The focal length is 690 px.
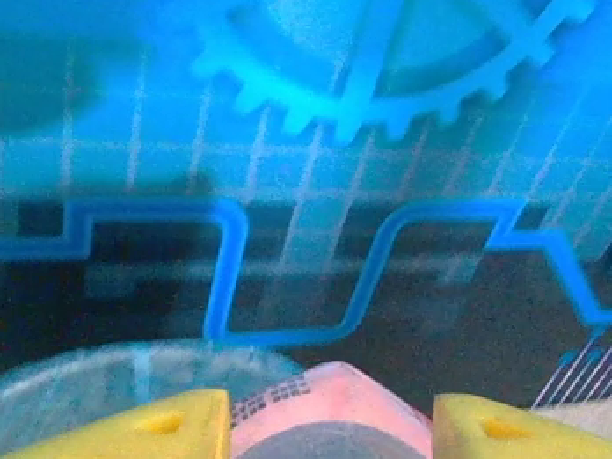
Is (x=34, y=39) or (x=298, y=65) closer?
(x=34, y=39)

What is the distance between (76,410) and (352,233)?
0.770 ft

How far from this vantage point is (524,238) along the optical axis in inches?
22.07

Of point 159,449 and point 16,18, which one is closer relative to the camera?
point 159,449

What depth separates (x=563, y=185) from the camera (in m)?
0.528

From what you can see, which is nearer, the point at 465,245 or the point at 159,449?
the point at 159,449

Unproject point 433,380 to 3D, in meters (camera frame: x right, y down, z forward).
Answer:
(0.123, 0.145, 0.670)

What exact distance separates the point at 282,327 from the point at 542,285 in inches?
9.41

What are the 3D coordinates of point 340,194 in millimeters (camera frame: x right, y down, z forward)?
(24, -25, 472)

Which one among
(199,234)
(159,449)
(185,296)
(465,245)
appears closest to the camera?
(159,449)

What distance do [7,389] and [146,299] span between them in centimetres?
16.7

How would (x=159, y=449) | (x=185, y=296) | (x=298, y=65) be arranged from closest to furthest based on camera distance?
(x=159, y=449)
(x=298, y=65)
(x=185, y=296)

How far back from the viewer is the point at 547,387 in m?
0.745

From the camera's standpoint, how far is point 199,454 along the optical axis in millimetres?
85

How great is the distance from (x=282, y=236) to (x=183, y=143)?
11.0 cm

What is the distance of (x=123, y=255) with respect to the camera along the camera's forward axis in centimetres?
45.8

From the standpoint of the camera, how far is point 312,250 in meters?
0.503

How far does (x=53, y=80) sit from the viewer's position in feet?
1.179

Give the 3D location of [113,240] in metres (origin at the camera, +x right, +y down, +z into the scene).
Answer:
(-0.124, 0.006, 0.446)

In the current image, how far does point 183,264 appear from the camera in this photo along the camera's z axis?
0.478 meters

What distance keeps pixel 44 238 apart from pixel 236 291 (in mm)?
143

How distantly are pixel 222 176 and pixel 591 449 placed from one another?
1.228ft

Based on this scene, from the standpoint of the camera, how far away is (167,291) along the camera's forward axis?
491 millimetres
